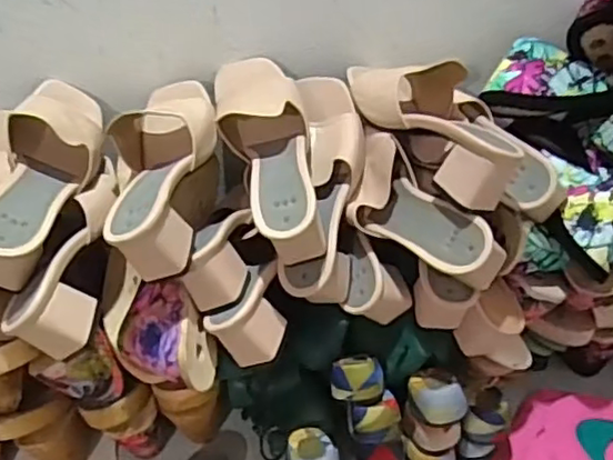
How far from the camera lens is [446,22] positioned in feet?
2.434

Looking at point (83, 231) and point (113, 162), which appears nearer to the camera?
point (83, 231)

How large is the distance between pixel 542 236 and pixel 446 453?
0.239m

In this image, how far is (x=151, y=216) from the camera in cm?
54.1

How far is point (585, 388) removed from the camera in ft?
2.675

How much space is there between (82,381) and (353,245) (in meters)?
0.292

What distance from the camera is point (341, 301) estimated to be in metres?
0.661

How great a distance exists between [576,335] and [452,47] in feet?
1.124

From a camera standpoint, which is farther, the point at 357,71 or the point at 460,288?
the point at 357,71

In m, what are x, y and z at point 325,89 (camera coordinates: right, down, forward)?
(0.020, -0.145, 0.696)

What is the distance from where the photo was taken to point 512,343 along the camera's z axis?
70.9 cm

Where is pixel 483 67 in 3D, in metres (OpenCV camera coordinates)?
(0.198, -0.182, 0.759)

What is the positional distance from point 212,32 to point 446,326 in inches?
14.95

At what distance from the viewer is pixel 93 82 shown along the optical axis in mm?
696

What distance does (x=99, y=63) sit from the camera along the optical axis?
0.687m

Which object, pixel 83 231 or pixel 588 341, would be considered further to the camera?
pixel 588 341

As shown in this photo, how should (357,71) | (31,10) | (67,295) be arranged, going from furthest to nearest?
1. (357,71)
2. (31,10)
3. (67,295)

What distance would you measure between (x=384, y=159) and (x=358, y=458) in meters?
0.315

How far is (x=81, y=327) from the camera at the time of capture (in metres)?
0.561

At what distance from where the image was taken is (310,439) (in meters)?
0.681

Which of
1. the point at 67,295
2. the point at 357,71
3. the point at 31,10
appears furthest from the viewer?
the point at 357,71

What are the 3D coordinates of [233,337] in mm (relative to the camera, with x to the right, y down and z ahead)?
(-65, 96, 600)

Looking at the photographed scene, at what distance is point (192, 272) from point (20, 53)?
293mm
